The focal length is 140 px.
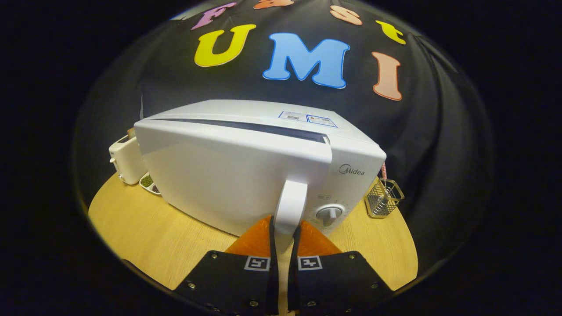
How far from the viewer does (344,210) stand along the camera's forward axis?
182mm

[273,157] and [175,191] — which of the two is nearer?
[273,157]

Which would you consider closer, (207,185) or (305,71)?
(207,185)

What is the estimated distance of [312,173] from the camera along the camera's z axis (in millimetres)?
114

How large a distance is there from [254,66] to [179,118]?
0.505 m

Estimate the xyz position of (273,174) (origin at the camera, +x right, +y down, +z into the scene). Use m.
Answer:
(-0.010, 0.010, 0.119)

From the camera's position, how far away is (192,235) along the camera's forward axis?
0.219 metres

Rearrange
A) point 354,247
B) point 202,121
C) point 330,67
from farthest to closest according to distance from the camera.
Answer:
point 330,67, point 354,247, point 202,121

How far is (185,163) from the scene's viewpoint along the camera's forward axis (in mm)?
137

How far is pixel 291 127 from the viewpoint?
0.486 ft

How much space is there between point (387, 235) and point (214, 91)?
906 millimetres

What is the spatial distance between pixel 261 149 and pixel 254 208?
0.083 meters

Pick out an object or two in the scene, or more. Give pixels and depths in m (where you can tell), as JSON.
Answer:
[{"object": "round control knob", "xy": [329, 213], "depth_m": 0.175}, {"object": "round wooden table", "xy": [145, 237]}, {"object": "white microwave", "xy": [351, 149], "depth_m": 0.130}, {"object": "wire mesh holder", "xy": [383, 197]}, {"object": "cream toaster", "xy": [125, 160]}]

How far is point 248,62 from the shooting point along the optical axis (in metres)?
0.459

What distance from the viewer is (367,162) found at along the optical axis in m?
0.134

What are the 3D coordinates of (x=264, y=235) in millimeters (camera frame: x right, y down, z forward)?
(-16, 64, 98)

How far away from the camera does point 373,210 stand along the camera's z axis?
12.96 inches

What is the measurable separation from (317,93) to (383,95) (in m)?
0.305
